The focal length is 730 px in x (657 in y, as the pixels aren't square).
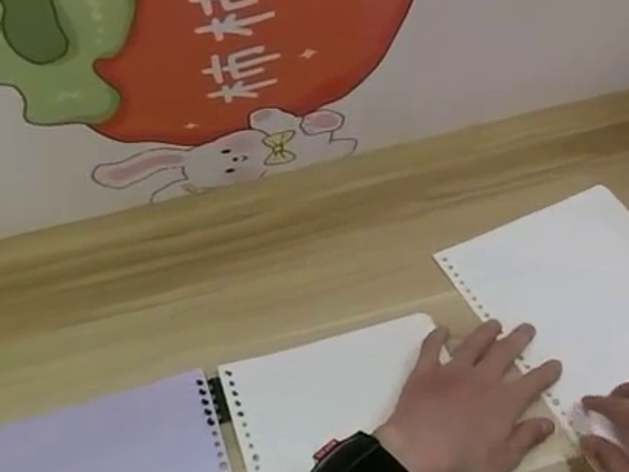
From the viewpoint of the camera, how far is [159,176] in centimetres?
67.6

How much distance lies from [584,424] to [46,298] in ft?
1.495

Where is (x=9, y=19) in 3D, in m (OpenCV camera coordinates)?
(-0.184, -0.145, 0.436)

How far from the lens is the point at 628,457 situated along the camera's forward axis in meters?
0.495

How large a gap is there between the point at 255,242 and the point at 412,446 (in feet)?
0.876

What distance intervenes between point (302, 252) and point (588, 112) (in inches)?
12.57

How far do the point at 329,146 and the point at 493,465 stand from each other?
1.167 feet

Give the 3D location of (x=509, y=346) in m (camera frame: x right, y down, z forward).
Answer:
(0.152, 0.097, 0.576)

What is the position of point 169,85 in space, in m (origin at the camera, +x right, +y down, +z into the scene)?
(-0.109, -0.125, 0.549)

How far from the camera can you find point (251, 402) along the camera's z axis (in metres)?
0.573

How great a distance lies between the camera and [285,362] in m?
0.592

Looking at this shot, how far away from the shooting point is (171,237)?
2.163ft

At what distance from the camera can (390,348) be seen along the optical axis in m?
0.593

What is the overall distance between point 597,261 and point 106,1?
1.490ft

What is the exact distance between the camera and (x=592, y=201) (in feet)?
2.212

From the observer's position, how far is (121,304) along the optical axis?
62.3 cm

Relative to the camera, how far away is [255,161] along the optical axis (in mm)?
683
